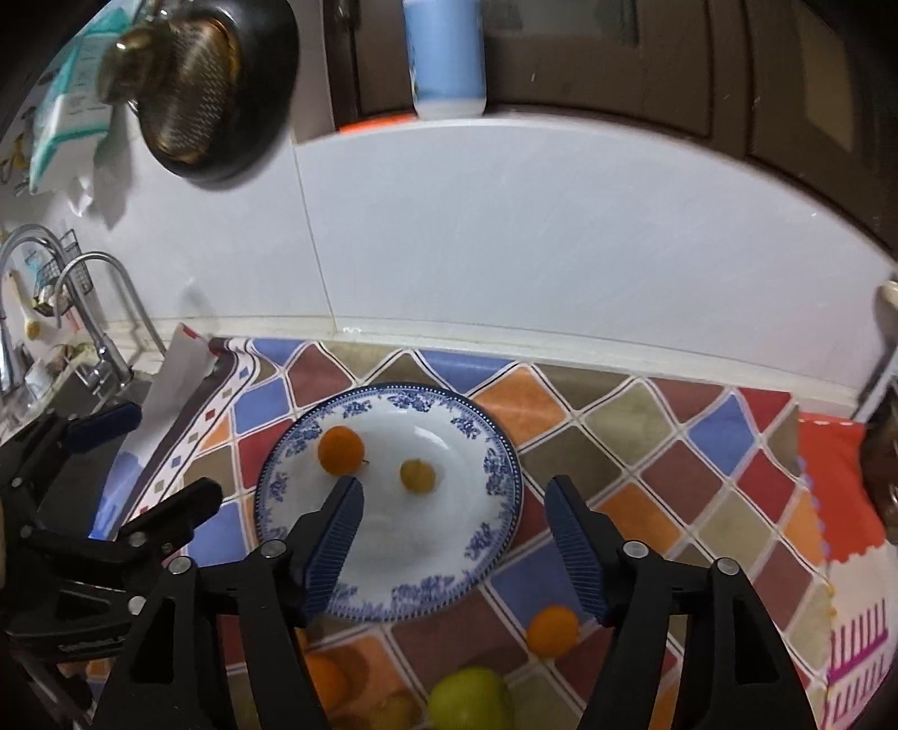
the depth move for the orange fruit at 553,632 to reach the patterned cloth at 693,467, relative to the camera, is farther
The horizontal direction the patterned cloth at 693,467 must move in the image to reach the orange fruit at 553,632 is left.
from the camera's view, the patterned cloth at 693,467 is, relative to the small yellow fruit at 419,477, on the right.
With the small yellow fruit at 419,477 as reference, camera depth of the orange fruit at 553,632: closer.
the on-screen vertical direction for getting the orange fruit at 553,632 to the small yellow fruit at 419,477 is up
